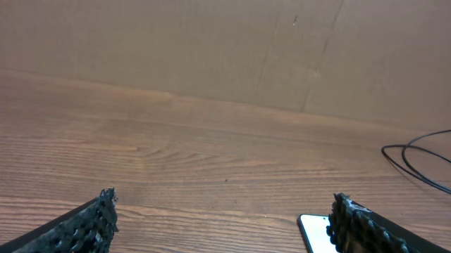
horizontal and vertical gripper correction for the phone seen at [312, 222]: 11.8 cm to the right; 18.0 cm down.
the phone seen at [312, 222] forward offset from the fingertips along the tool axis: 15.0 cm.
